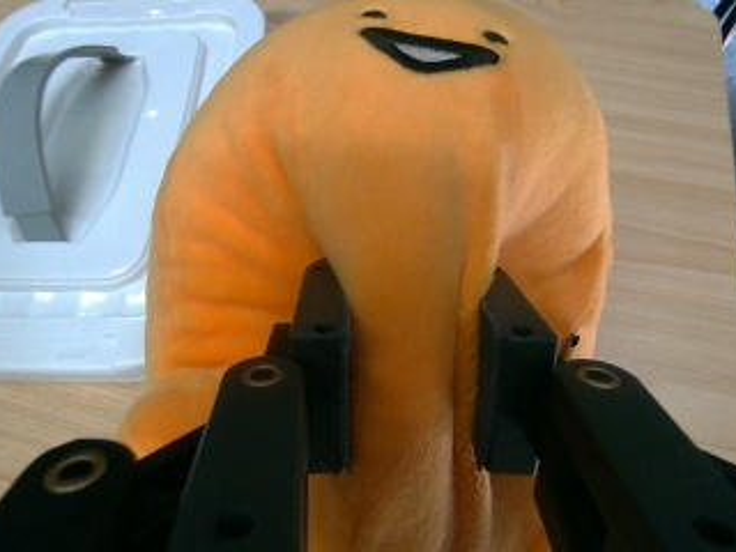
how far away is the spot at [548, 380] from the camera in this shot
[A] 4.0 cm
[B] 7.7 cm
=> [B] 7.7 cm
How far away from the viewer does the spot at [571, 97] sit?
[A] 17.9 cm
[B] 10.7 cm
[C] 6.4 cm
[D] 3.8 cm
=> [B] 10.7 cm
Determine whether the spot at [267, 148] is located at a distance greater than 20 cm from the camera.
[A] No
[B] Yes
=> [A] No
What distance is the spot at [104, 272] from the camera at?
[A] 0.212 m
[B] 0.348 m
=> [A] 0.212 m
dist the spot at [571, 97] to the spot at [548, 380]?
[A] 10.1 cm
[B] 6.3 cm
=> [B] 6.3 cm
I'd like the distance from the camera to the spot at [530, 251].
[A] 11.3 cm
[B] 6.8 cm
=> [A] 11.3 cm
